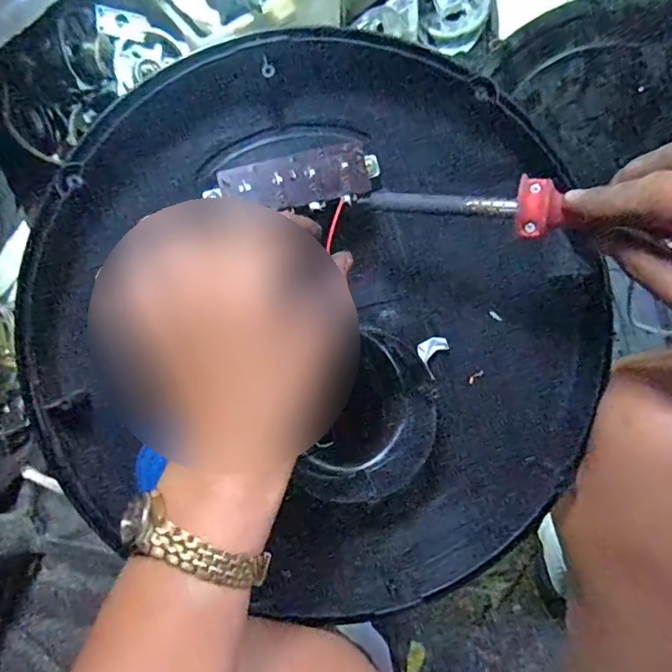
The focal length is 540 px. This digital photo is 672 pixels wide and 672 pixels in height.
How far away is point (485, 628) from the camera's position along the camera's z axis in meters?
0.673

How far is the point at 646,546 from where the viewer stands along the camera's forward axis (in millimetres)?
305

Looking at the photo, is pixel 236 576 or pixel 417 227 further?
pixel 417 227

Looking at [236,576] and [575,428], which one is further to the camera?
[575,428]

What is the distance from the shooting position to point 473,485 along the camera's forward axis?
1.084 ft

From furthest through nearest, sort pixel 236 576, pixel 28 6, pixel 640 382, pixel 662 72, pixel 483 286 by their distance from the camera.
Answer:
pixel 662 72, pixel 28 6, pixel 483 286, pixel 640 382, pixel 236 576

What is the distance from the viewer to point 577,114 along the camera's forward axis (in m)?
0.622

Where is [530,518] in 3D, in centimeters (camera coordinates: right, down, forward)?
(11.4, 10.7, 31.9)

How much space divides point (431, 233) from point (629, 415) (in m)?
0.151

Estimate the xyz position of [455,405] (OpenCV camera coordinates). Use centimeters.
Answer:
(7.5, 4.4, 34.1)

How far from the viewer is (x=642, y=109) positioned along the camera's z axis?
0.600 m

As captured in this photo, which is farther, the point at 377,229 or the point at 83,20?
the point at 83,20

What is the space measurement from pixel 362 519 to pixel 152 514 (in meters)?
0.150

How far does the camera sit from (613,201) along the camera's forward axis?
22.4cm

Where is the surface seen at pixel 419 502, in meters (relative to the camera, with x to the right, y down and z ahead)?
(0.051, 0.102, 0.332)

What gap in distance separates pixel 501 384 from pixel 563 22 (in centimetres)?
43.4

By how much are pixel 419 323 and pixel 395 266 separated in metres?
0.039

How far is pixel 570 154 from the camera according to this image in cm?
65.8

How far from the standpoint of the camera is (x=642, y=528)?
0.993 feet

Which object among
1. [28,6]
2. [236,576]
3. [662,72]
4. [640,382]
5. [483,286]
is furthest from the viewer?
[662,72]

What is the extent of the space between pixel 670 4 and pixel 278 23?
41.2 centimetres

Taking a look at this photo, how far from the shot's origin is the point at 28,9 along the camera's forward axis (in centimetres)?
41.5

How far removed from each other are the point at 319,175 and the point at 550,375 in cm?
17.8
